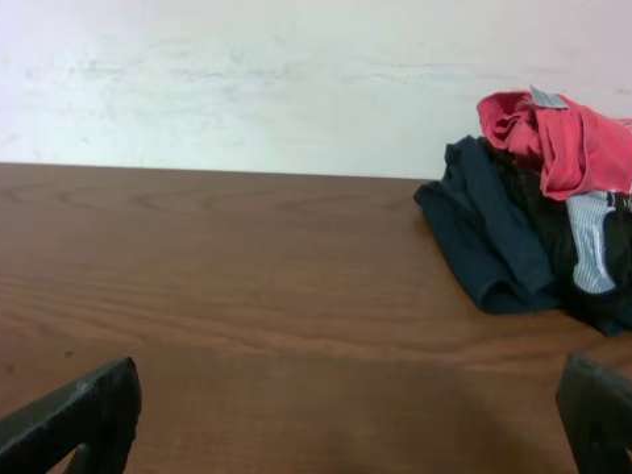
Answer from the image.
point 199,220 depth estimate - 519 millimeters.
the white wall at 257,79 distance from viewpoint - 567 millimeters.
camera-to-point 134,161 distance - 667 millimeters.
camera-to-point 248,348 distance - 337 millimeters.
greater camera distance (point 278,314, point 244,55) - Point 244,55.
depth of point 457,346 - 327 millimeters.
